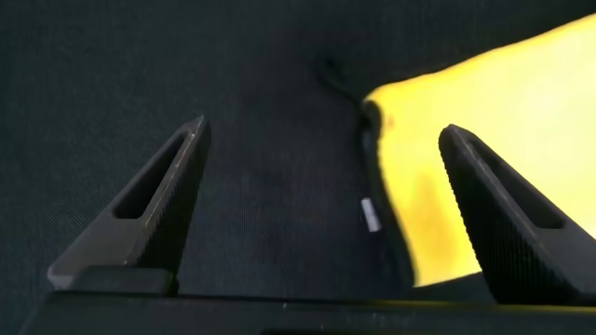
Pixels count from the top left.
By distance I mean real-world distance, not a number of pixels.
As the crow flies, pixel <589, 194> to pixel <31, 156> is 38.4 cm.
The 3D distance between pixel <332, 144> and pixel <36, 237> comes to 21.5 cm.
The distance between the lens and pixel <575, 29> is 20.4 cm.
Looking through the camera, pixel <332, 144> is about 21.5 cm away.
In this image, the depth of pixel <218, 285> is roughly 20.8 cm.
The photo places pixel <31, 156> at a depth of 20.9 cm.
